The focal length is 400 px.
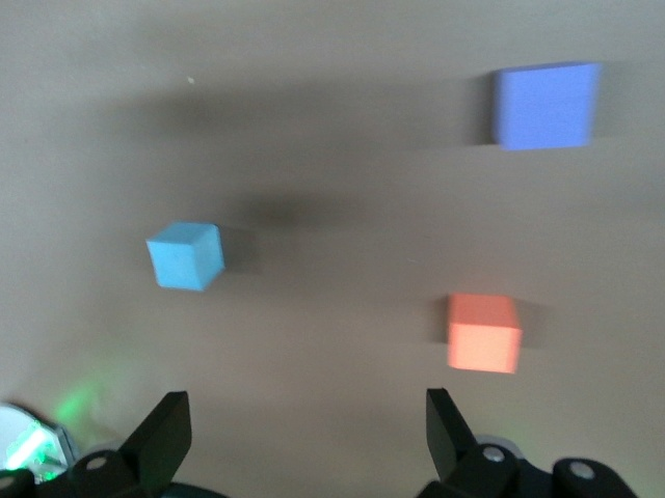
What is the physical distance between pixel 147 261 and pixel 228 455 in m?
0.40

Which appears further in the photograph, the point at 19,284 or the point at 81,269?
the point at 19,284

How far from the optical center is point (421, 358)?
0.52m

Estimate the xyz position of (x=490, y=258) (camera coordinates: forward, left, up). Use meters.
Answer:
(0.434, -0.169, -0.009)

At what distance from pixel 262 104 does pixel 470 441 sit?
383mm

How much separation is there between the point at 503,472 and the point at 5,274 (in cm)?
78.4

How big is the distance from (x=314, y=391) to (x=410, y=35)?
1.569 feet

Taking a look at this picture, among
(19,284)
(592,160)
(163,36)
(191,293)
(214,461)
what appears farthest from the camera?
(214,461)

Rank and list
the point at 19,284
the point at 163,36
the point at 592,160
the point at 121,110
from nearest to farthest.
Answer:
1. the point at 592,160
2. the point at 163,36
3. the point at 121,110
4. the point at 19,284

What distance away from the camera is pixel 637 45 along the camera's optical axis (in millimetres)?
321

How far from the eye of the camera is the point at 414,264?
460mm

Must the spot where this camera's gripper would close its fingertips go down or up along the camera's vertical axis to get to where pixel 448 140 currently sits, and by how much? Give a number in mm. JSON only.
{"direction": "up", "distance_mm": 166}

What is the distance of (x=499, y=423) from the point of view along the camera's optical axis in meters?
0.54

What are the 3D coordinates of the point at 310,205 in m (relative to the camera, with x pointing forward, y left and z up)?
(0.458, 0.028, 0.051)

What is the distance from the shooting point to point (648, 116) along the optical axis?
1.117 ft

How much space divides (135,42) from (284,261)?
288mm

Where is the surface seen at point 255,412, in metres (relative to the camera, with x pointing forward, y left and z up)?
(0.651, 0.130, -0.264)

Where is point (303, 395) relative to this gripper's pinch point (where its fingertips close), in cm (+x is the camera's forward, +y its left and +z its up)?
(44.1, 3.6, -15.9)

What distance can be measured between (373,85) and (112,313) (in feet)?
1.71

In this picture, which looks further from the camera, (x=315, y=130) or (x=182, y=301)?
(x=182, y=301)

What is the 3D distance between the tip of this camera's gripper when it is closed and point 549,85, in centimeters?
28.6

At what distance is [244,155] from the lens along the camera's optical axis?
1.467ft

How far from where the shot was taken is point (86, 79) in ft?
1.47

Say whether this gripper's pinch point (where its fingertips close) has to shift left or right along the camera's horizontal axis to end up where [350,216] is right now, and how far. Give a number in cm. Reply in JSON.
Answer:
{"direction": "right", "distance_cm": 2.8}

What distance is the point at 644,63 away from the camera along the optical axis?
325 mm

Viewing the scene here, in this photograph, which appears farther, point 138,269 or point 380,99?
point 138,269

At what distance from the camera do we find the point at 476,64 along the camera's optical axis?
353 mm
